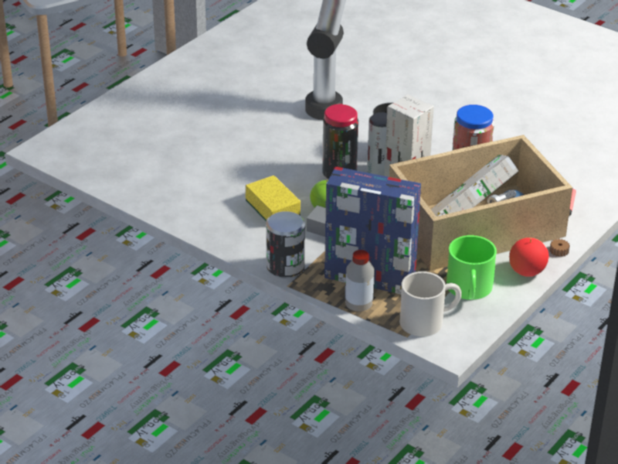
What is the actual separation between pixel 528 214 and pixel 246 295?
1.115m

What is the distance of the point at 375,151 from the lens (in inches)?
125.66

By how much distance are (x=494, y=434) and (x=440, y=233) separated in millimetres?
773

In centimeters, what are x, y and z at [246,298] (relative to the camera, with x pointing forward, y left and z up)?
(392.1, 15.8, -16.7)

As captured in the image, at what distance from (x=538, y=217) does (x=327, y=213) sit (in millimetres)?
437

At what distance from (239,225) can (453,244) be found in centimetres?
45.1

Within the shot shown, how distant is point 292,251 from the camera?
9.592ft

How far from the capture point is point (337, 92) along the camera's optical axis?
3438mm

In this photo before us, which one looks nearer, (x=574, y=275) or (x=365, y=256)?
(x=365, y=256)

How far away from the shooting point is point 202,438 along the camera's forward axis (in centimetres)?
351.8

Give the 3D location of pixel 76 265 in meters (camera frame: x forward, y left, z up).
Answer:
(4.021, 0.604, -0.087)

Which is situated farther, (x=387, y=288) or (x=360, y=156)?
(x=360, y=156)

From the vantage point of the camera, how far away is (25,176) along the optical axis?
434.0 cm

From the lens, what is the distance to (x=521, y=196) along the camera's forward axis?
2.979 meters

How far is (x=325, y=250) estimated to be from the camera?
292.3 centimetres

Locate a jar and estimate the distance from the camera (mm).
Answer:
(340, 138), 3150 mm

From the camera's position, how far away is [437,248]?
2.959 meters

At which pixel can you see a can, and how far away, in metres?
(285, 244), 2.911 metres

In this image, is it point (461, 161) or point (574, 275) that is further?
point (574, 275)
